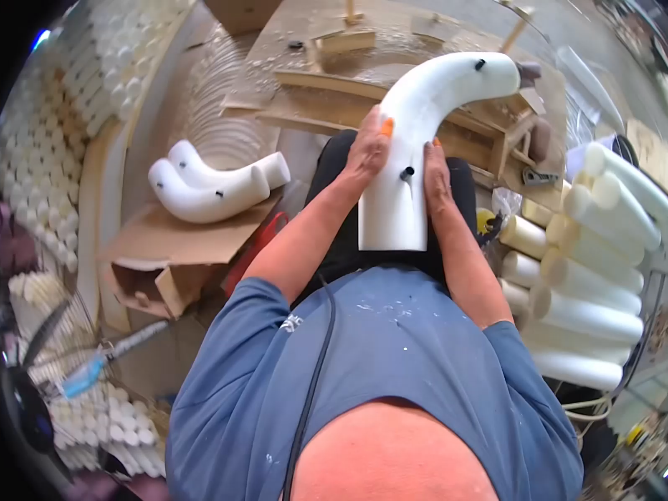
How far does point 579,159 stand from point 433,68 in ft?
3.907

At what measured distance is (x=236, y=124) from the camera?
3.403 ft

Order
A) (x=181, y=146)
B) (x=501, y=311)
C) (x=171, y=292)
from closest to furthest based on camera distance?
(x=501, y=311) < (x=171, y=292) < (x=181, y=146)

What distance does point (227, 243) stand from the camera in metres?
0.731

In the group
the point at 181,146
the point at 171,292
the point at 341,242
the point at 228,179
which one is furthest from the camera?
the point at 181,146

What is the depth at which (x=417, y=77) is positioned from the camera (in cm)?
41.5

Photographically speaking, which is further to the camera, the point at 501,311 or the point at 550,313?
the point at 550,313

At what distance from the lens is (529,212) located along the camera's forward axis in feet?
2.850

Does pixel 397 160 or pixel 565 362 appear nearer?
pixel 397 160

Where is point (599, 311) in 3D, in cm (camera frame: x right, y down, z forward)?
(94.2, 21.5, 52.1)

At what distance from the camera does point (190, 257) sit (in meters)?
0.687

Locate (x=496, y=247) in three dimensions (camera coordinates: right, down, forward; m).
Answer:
(0.698, -0.019, 0.945)

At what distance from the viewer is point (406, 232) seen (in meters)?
0.418

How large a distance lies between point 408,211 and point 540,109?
587 millimetres

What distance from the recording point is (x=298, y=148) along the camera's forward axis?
1016 millimetres

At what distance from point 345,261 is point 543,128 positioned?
0.745m

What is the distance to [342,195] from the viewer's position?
37.9 cm

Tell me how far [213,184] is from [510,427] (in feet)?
3.163

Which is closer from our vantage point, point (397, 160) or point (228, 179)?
point (397, 160)

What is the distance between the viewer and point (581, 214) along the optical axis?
555 millimetres

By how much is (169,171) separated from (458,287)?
1125 millimetres

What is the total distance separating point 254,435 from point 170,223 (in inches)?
38.67

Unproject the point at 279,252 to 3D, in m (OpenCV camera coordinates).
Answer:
(-0.076, 0.003, 0.349)
